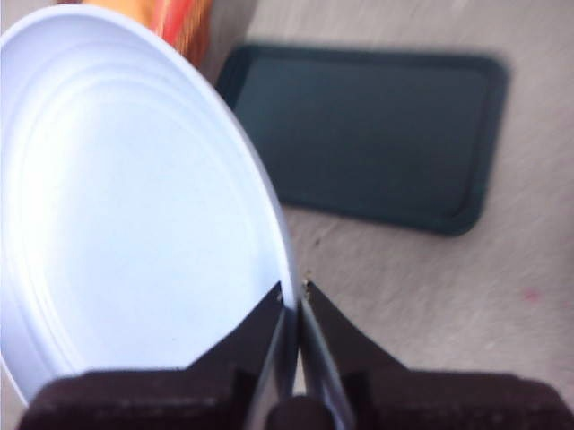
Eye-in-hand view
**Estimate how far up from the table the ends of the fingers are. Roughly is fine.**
About 0.19 m.

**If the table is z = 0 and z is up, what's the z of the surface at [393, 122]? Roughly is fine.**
About 0.00 m.

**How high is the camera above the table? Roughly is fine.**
About 0.32 m.

